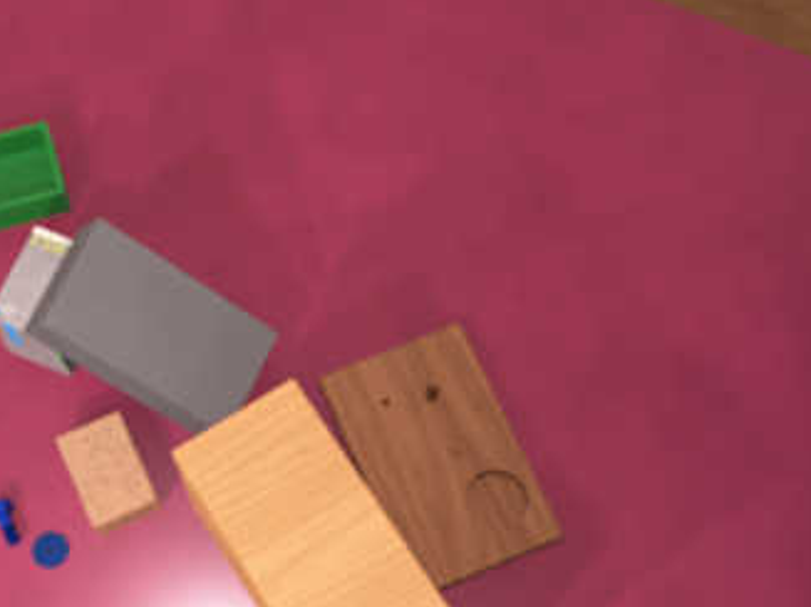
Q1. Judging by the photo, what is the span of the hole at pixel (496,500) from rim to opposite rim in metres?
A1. 0.04 m.

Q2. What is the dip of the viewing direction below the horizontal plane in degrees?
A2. 66°.

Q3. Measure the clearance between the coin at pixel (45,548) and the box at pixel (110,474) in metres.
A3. 0.02 m.

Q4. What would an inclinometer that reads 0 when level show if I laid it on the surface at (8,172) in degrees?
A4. 0°.

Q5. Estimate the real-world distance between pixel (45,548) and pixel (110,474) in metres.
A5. 0.07 m.

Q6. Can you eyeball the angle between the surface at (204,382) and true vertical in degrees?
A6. 58°.

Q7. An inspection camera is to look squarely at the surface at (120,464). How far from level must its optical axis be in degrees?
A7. 90°.

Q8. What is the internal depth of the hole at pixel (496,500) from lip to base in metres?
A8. 0.01 m.

